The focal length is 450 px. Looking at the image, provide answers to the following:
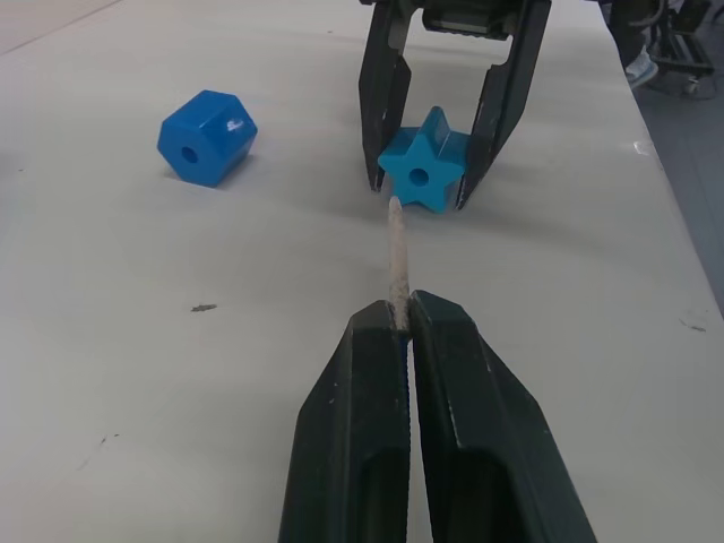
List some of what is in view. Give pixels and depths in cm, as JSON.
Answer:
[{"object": "light blue star-shaped block", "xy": [425, 170], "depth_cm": 16.5}]

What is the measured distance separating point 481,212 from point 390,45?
0.234 ft

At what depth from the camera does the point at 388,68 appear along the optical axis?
167mm

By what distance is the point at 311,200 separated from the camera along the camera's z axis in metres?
0.18

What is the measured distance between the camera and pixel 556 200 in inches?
7.16

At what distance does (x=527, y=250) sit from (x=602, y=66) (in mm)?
199

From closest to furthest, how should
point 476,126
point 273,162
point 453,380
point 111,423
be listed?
1. point 453,380
2. point 111,423
3. point 476,126
4. point 273,162

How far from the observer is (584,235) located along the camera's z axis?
167 millimetres

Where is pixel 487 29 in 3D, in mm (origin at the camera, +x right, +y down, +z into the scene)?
(49, -92, 171)

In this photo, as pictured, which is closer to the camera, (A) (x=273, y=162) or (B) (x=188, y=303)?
(B) (x=188, y=303)

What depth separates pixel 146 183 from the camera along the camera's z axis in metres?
0.18

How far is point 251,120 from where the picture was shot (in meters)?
0.19

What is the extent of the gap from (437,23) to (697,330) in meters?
0.14

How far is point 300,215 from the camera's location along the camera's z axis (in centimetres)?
17.0

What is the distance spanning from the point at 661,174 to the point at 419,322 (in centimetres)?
17.9

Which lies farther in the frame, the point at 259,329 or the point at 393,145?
the point at 393,145

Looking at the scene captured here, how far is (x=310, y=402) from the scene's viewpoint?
0.07 m

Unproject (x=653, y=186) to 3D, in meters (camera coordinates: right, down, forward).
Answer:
(0.127, -0.036, 0.193)
